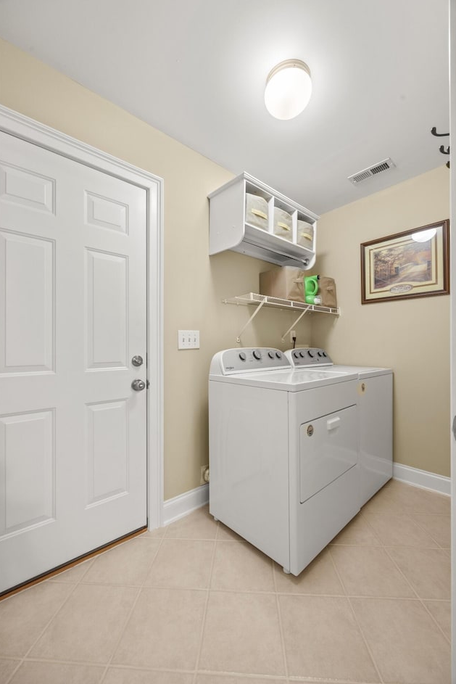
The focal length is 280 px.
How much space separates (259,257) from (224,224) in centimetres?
54

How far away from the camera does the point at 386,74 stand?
138 cm

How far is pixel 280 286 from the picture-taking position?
7.33ft

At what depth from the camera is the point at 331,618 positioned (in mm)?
1124

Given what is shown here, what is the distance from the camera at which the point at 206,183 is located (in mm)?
2008

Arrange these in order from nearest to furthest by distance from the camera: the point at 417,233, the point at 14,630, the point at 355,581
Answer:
the point at 14,630 < the point at 355,581 < the point at 417,233

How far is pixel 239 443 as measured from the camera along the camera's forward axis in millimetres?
1550

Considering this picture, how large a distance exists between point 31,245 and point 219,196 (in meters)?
1.21

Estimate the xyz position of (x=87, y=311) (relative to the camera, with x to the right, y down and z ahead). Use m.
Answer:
(-0.73, -0.16, 1.45)

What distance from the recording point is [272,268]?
8.22ft

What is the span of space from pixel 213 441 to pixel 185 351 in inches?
23.6

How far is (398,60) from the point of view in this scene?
1317mm

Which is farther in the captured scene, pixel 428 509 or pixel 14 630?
pixel 428 509

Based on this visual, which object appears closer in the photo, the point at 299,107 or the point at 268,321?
the point at 299,107

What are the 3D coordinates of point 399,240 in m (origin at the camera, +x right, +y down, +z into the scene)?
(1.40, -0.83, 2.28)

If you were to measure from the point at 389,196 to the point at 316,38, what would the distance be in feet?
4.89

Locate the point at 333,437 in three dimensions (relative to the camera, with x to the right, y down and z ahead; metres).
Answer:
(0.56, 0.51, 1.50)

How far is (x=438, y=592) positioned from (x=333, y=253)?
2472 mm

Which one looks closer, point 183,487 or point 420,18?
point 420,18

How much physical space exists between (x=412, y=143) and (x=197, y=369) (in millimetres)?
2073

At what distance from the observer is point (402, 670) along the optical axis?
3.09 ft

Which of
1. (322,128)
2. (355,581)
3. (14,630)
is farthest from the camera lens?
(322,128)

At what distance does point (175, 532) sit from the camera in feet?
5.43
